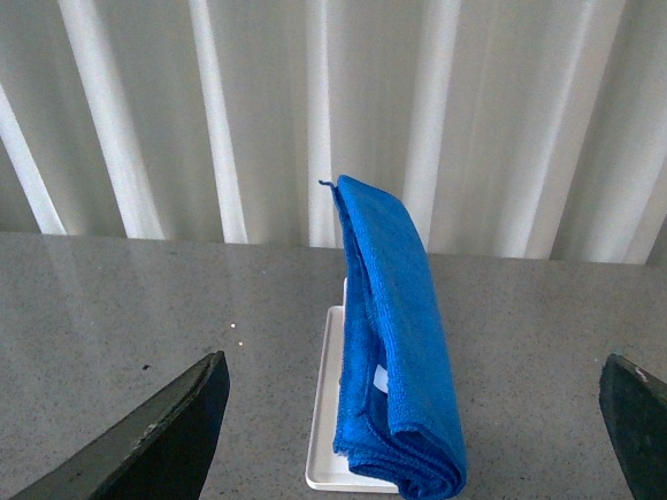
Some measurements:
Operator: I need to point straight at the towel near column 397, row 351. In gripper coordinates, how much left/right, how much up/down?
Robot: right by 10 millimetres and down by 116 millimetres
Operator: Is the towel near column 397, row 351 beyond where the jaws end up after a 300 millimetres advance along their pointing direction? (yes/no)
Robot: no
